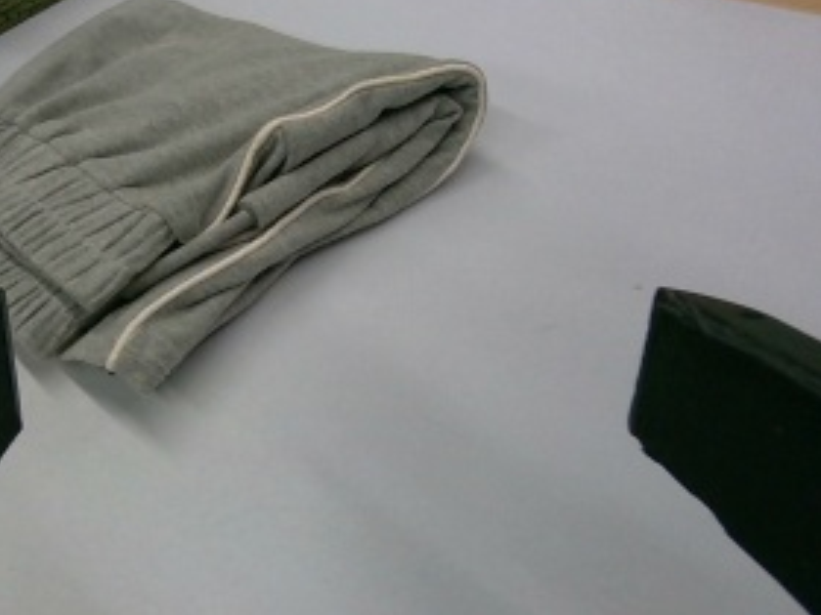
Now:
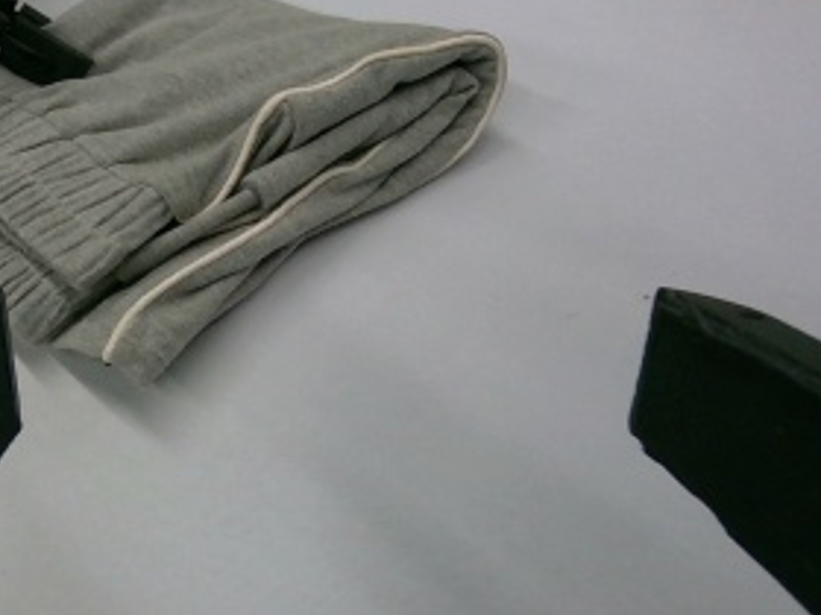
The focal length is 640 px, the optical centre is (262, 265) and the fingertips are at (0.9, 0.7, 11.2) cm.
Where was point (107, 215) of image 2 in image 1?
[113, 239]
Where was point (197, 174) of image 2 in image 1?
[198, 197]
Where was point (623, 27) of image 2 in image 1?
[600, 55]
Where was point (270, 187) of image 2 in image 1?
[265, 207]
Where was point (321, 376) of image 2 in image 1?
[313, 384]
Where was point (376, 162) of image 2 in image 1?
[365, 183]
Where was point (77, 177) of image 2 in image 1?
[83, 202]
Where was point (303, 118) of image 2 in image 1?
[296, 143]
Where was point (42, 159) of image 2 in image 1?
[49, 185]
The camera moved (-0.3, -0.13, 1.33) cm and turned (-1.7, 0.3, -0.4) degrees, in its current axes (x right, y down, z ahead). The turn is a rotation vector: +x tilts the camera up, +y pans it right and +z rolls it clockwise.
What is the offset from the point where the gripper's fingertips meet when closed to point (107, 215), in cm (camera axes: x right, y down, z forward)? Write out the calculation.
Match in image 1: (113, 239)
Lens distortion: small
Corrected for the turn = (113, 239) rotated by (1.7, -0.3, 0.4) degrees = (109, 219)
Disparity in y = 219 - 215 = 4 px, too small to triangulate
Estimated depth: about 21.8 cm
Right of the camera = (x - centre x) * depth / focal length = (107 - 262) * 21.8 / 640 = -5.3 cm
Down from the camera = (y - centre y) * depth / focal length = (215 - 265) * 21.8 / 640 = -1.7 cm
From the fingertips = (right, down, depth) - fingertips = (-5.3, -1.7, 21.8) - (0.9, 0.7, 11.2) = (-6.2, -2.4, 10.6) cm
Would the fingertips close on that exact spot? no
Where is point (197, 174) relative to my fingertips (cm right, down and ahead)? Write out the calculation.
Match in image 1: (198, 197)
Lens distortion: small
Corrected for the turn = (198, 197) rotated by (1.7, -0.3, 0.4) degrees = (195, 177)
Disparity in y = 177 - 174 = 3 px, too small to triangulate
Estimated depth: about 22.4 cm
Right of the camera = (x - centre x) * depth / focal length = (197 - 262) * 22.4 / 640 = -2.3 cm
Down from the camera = (y - centre y) * depth / focal length = (174 - 265) * 22.4 / 640 = -3.2 cm
From the fingertips = (right, down, depth) - fingertips = (-2.3, -3.2, 22.4) - (0.9, 0.7, 11.2) = (-3.2, -3.9, 11.2) cm
Would the fingertips close on that exact spot? no
